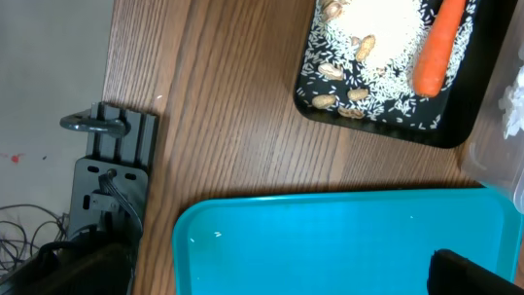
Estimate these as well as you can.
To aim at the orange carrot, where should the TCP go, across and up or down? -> 0.149 m to the right, 0.009 m up
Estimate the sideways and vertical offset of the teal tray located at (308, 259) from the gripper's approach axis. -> 0.034 m to the right, 0.211 m down
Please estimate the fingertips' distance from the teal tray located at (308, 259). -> 0.300 m
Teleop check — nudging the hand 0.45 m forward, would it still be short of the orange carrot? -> no
